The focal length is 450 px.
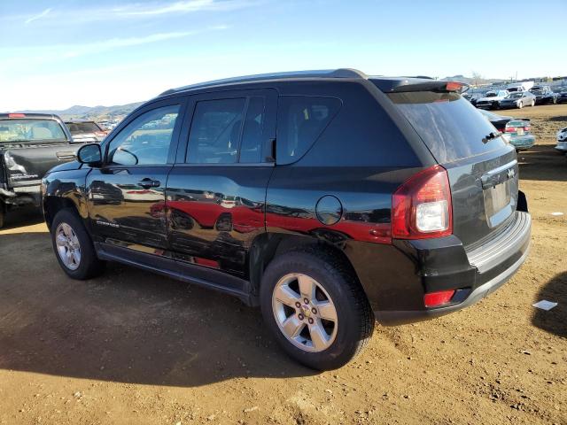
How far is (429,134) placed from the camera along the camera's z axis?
2689mm

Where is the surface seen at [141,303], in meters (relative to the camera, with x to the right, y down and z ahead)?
(-1.33, 0.85, 4.26)

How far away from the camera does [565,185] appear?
9.05m

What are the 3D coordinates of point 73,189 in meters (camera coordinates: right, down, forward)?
(-2.16, -0.23, 4.66)

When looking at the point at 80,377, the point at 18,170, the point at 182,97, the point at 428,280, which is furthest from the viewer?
the point at 18,170

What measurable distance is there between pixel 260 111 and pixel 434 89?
1.19 m

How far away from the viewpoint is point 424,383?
284cm

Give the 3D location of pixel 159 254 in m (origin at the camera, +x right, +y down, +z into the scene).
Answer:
(-1.06, 0.36, 3.91)

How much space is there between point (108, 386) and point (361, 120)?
7.73 ft

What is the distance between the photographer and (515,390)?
272 cm

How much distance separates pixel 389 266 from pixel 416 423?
861mm

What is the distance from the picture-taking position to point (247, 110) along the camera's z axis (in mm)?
3338

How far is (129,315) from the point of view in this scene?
400 centimetres

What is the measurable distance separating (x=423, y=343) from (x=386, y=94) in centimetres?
181

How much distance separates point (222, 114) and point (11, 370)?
7.87 feet

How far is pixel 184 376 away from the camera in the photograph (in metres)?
3.05

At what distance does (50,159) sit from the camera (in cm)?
771

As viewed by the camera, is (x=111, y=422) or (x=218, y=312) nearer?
(x=111, y=422)

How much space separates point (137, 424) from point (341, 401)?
1.19 metres

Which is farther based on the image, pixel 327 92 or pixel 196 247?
pixel 196 247

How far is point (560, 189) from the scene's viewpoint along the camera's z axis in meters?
8.69

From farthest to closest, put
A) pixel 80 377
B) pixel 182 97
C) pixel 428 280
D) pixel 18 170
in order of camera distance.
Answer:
pixel 18 170
pixel 182 97
pixel 80 377
pixel 428 280

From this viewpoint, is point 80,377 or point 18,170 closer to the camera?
point 80,377
